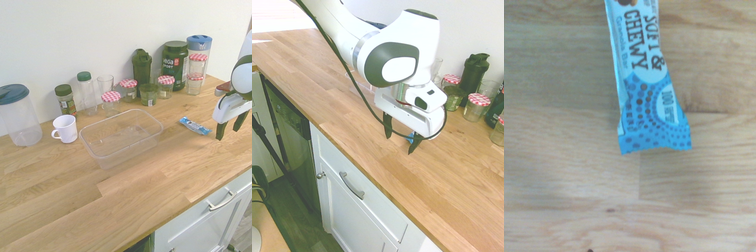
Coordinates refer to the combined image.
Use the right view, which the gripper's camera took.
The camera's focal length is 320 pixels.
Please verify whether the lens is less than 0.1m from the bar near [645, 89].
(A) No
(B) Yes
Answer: A
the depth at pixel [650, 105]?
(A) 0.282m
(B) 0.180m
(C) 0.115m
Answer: B
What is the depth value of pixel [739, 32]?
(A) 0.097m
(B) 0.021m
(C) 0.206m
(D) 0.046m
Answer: C
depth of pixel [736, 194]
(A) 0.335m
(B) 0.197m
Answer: B
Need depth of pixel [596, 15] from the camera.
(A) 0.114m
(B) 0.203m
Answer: B
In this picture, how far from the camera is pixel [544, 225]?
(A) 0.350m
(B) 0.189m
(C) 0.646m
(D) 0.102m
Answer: B
